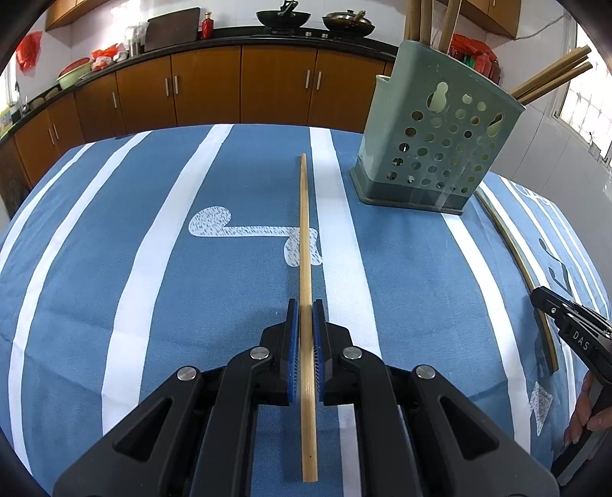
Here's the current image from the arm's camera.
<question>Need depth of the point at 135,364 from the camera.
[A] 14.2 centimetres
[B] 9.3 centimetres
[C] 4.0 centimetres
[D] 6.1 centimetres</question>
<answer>[B] 9.3 centimetres</answer>
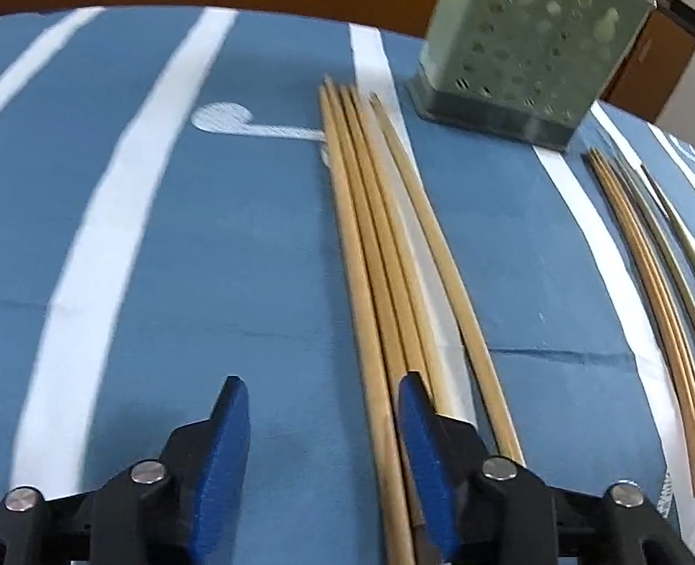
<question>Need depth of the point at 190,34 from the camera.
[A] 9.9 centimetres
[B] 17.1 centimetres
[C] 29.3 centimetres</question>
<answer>[C] 29.3 centimetres</answer>
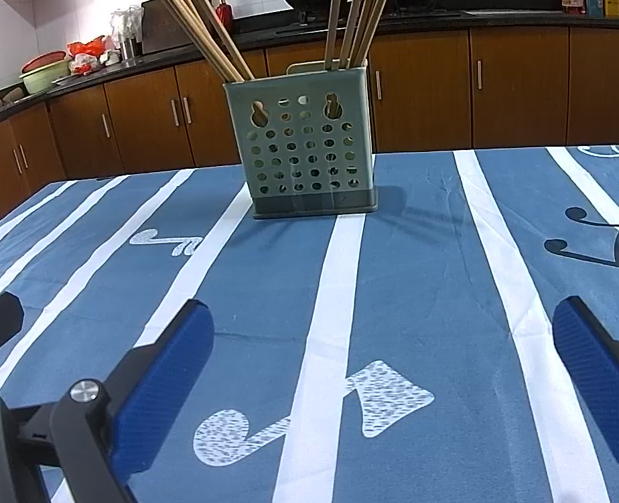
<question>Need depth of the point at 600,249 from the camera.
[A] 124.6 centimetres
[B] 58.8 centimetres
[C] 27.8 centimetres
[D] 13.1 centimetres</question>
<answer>[C] 27.8 centimetres</answer>
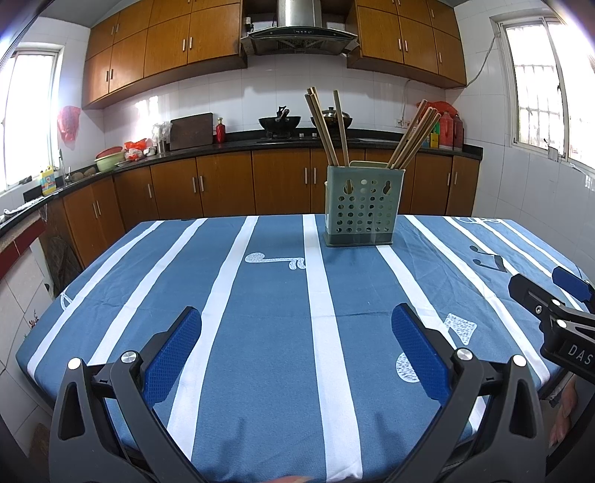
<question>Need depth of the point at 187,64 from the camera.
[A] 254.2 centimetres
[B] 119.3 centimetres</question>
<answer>[B] 119.3 centimetres</answer>
